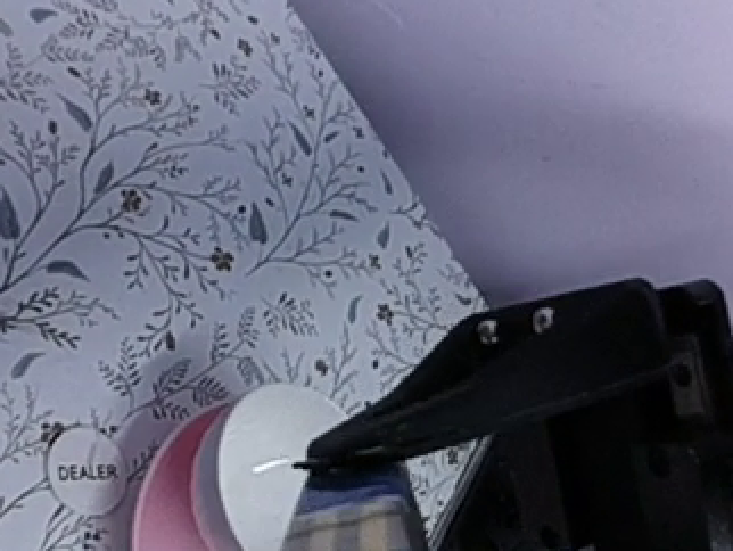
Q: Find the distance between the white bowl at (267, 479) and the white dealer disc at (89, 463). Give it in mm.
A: 95 mm
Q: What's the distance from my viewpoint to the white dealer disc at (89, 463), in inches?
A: 15.0 in
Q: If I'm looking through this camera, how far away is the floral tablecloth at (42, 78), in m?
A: 0.454 m
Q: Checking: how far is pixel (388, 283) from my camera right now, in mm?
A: 646 mm
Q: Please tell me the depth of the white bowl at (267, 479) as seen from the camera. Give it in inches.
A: 15.1 in
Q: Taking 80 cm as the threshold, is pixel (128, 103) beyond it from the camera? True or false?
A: false
